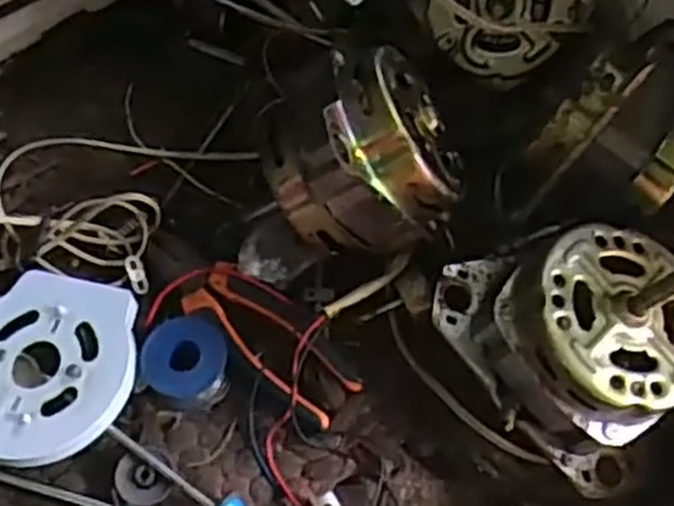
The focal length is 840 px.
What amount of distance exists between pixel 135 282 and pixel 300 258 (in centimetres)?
11.6

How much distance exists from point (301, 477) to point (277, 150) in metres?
0.205

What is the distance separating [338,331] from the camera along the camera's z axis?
1.862 feet

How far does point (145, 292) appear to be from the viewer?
0.580 meters

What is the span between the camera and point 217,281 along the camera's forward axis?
569 millimetres

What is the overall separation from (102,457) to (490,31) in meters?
0.404

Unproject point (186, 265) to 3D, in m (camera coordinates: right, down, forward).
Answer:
(-0.104, 0.009, 0.578)

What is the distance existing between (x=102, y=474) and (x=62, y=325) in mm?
99

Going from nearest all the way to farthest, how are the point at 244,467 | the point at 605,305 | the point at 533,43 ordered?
the point at 605,305, the point at 244,467, the point at 533,43

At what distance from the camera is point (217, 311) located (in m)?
0.565

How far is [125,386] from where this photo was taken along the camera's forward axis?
521 millimetres

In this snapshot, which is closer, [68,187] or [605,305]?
[605,305]

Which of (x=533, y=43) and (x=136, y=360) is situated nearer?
(x=136, y=360)

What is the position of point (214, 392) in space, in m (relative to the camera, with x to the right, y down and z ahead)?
(-0.081, 0.092, 0.553)

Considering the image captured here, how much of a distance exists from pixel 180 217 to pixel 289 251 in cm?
8.7

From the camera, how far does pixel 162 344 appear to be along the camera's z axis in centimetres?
54.1

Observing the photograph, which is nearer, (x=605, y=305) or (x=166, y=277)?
(x=605, y=305)

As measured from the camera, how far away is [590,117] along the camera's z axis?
1.749 feet

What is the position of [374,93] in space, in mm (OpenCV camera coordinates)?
(22, -95, 502)

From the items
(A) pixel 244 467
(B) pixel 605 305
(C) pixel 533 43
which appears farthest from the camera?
(C) pixel 533 43

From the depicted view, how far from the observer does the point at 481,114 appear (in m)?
0.640

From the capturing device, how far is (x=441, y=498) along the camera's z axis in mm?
538

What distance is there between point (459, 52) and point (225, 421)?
0.323 metres
